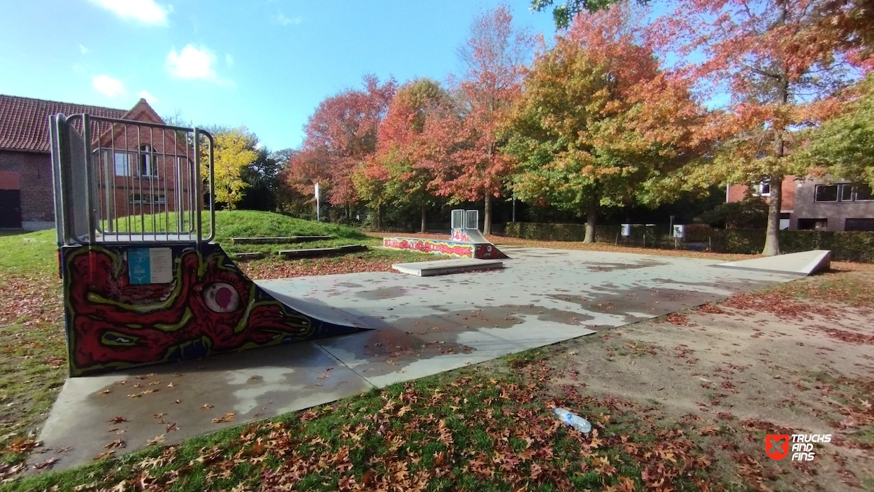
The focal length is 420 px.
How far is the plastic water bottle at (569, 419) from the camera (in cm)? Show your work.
Opposite edges: (552, 409), (591, 430)
Physical size ≈ 34.6 cm
Size in pixels = sqrt((591 - 552)^2 + (430 - 409)^2) = 44 px
Depth = focal length * physical size / size in pixels = 420 * 34.6 / 44 = 330.3 cm
